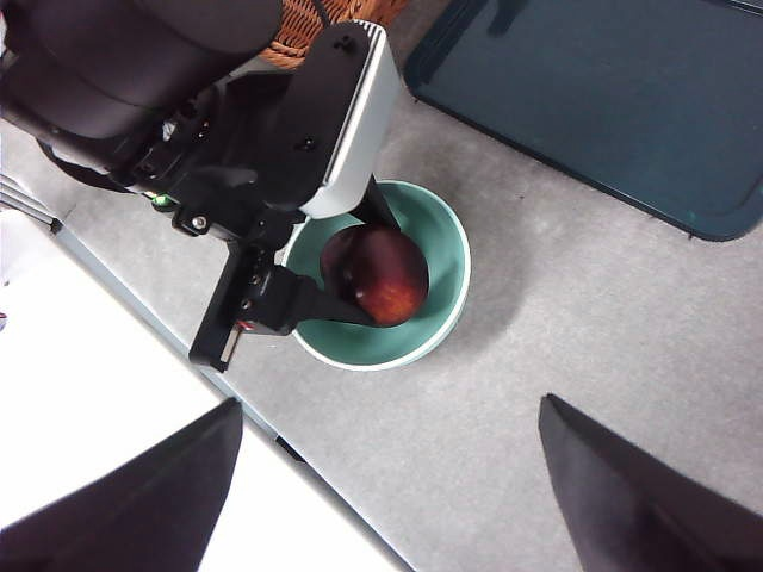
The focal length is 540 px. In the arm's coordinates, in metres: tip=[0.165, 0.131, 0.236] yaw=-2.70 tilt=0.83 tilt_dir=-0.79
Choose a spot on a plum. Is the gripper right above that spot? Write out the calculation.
Plum: at (379, 272)
Going straight down, the gripper lands at: (515, 472)
Offset right in the image ≈ -0.051 m
Offset up in the image ≈ 0.096 m
Image right, in the arm's axes = (cos(yaw), sin(yaw)) = (cos(-2.70), sin(-2.70)) = (-0.904, -0.427)
Image up, in the arm's axes = (-sin(yaw), cos(yaw)) = (0.427, -0.904)
Move = offset right * image right + offset up * image up = -0.051 * (-0.904, -0.427) + 0.096 * (0.427, -0.904) = (0.087, -0.065) m
New position = tip + move = (0.165, 0.131) + (0.087, -0.065) = (0.252, 0.066) m
Distance to move = sqrt(0.087^2 + (-0.065)^2) = 0.109 m
Lined up (within 0.02 m)? 0.109 >= 0.02, so no
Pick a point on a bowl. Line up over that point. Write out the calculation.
Bowl: at (451, 304)
Going straight down, the gripper lands at: (515, 472)
Offset right in the image ≈ -0.025 m
Offset up in the image ≈ 0.094 m
Image right, in the arm's axes = (cos(yaw), sin(yaw)) = (cos(-2.70), sin(-2.70)) = (-0.904, -0.427)
Image up, in the arm's axes = (-sin(yaw), cos(yaw)) = (0.427, -0.904)
Move = offset right * image right + offset up * image up = -0.025 * (-0.904, -0.427) + 0.094 * (0.427, -0.904) = (0.063, -0.074) m
New position = tip + move = (0.165, 0.131) + (0.063, -0.074) = (0.228, 0.057) m
Distance to move = sqrt(0.063^2 + (-0.074)^2) = 0.097 m
Lined up before moving (within 0.02 m)? 0.097 >= 0.02, so no
